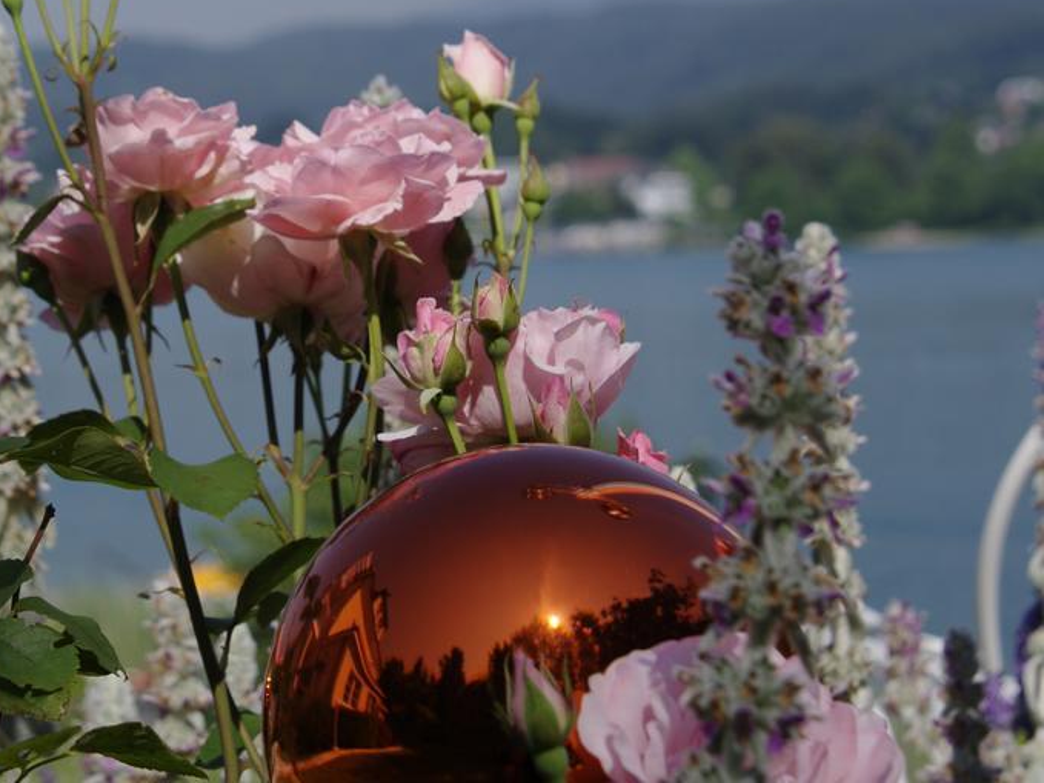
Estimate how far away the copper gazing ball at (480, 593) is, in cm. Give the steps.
Opposite edges: (277, 628), (704, 625)
Actual span ~ 13.2 cm
Apparent span = sqrt((704 - 277)**2 + (628 - 625)**2) = 427 px
Focal length ~ 4290 px
Depth = focal length * actual span / apparent span = 4290 * 13.2 / 427 = 132.6 cm
